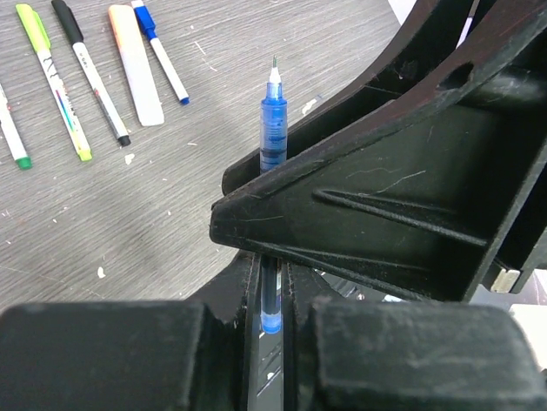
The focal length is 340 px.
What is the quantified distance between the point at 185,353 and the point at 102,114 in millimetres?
330

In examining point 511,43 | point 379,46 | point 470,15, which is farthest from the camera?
point 379,46

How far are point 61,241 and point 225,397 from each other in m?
0.28

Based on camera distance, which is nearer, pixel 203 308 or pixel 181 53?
pixel 203 308

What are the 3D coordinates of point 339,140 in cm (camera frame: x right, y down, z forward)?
(1.8, -1.8, 9.4)

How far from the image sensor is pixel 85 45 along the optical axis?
317 mm

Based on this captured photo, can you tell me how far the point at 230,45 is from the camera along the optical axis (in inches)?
15.68

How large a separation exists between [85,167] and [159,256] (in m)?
0.10

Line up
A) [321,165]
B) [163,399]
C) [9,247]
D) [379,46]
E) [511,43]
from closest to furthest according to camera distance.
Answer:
[163,399], [511,43], [321,165], [9,247], [379,46]

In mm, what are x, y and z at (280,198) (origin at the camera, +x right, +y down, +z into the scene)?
(2, -2, 101)

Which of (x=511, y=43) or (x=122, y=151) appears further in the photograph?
(x=122, y=151)

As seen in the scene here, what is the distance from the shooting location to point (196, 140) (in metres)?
0.36

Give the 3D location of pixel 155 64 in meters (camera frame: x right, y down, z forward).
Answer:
(-0.121, -0.145, 0.347)

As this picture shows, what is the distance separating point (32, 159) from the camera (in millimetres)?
280

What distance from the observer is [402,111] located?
0.283ft

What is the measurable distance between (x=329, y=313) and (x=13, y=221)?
0.31 meters

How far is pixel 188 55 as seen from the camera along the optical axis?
0.37 metres

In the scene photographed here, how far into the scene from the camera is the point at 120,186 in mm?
311

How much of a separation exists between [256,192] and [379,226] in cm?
3.8

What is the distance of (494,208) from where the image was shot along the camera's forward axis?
0.09 meters

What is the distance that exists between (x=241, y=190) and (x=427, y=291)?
2.57 inches

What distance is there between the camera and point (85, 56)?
30.7cm

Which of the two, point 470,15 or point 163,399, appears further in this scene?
point 470,15
